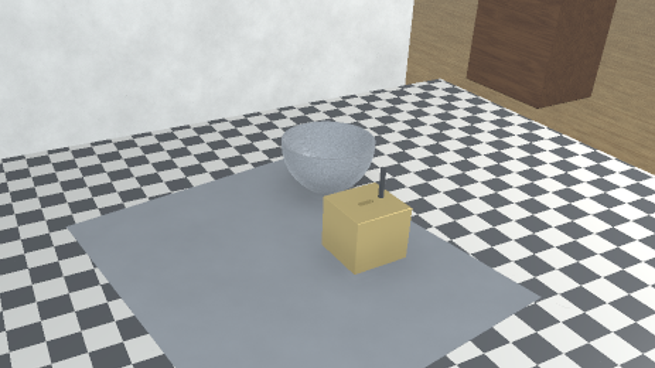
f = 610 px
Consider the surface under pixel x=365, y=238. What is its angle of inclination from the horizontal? 90°
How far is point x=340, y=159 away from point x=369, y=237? 5 inches
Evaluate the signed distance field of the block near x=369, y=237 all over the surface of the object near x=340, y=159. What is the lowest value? 2 inches
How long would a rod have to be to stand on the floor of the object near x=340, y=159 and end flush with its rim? 2 inches
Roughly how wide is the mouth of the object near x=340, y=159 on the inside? 4 inches
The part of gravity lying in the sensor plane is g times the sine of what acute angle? 62°
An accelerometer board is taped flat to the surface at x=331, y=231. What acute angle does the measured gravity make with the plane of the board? 0°
